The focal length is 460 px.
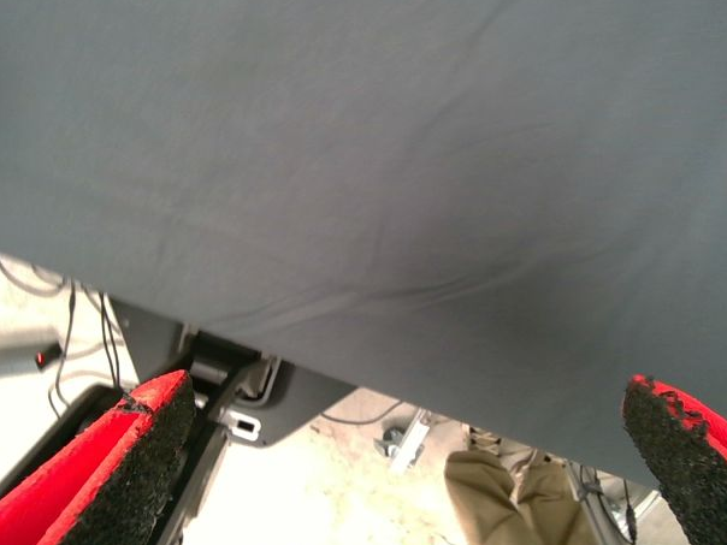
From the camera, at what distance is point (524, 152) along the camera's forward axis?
247 millimetres

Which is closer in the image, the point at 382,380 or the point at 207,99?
the point at 207,99

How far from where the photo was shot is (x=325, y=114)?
247 mm

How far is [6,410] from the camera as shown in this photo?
4.625 ft

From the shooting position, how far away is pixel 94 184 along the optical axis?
27.0 centimetres

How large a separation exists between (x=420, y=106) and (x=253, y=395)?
2.531 feet

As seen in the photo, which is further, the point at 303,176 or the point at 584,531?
the point at 584,531

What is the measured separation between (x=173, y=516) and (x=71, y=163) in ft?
1.280

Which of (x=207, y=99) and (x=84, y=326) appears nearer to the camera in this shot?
(x=207, y=99)

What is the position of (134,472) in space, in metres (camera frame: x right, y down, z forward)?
(-0.037, 0.032, 0.075)

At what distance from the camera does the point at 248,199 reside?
0.268 m

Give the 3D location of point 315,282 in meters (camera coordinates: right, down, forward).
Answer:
(-0.029, 0.006, 0.284)

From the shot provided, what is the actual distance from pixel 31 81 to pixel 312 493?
1480mm

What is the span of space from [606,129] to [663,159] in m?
0.037

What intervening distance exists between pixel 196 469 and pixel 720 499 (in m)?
0.555

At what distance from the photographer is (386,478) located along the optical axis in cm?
144.0

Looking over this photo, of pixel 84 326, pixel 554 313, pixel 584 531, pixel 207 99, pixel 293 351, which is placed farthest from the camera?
pixel 84 326

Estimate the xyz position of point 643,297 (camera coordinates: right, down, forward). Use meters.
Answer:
(0.168, 0.015, 0.272)

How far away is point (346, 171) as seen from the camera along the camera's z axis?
0.845 feet

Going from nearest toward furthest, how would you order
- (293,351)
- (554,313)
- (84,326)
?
(554,313), (293,351), (84,326)

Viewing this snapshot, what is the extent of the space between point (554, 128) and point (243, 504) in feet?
5.287

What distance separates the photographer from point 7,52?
0.811ft

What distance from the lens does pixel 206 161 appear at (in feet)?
0.856
